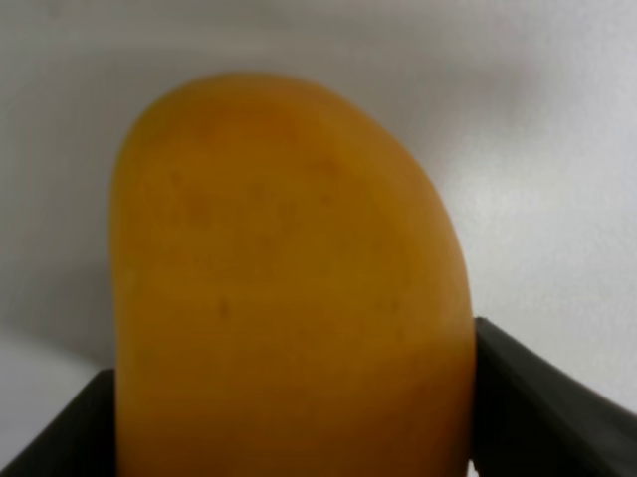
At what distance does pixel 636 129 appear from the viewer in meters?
0.117
